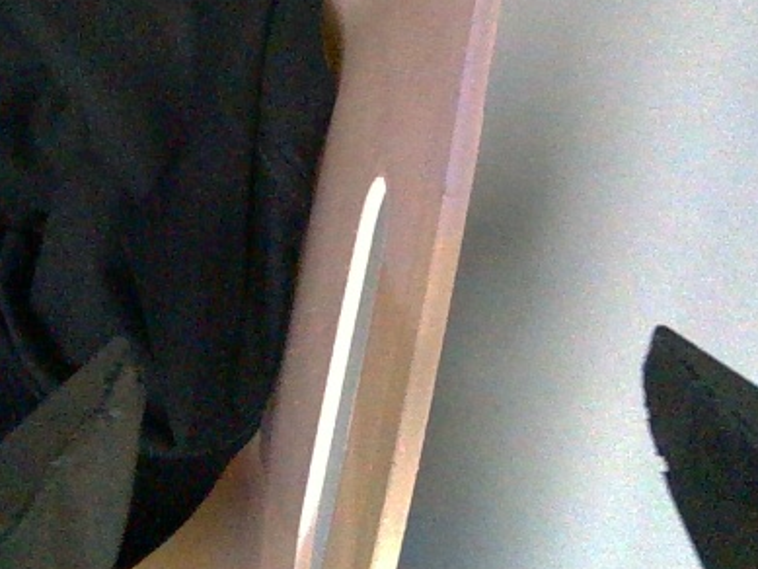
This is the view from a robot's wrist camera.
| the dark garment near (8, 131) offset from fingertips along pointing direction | 148 millimeters |
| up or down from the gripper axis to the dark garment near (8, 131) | down |
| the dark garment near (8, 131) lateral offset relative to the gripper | 106 millimeters to the left |
